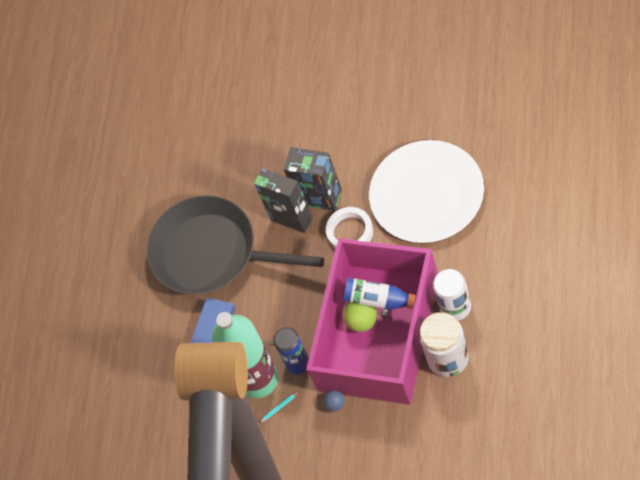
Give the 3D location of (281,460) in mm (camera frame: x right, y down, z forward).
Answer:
(-79, 453, 3512)

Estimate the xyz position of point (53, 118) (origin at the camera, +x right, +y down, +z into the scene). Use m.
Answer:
(-0.622, -0.284, 3.994)

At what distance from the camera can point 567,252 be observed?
141.88 inches

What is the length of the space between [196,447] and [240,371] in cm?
14.4

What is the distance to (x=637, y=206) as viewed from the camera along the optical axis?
362.2 centimetres

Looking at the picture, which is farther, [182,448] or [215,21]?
[215,21]

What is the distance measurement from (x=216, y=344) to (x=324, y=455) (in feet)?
2.41

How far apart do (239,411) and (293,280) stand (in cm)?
80.6

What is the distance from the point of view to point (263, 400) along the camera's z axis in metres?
3.58

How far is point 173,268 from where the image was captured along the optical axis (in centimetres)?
375.4

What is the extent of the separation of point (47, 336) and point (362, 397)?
722 millimetres

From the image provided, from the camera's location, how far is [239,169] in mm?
3841

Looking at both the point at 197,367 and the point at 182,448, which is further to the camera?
the point at 182,448

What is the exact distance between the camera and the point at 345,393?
11.612 ft

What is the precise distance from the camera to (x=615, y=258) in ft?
11.74

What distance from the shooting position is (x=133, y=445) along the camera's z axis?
358.7 centimetres

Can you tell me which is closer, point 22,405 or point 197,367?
point 197,367
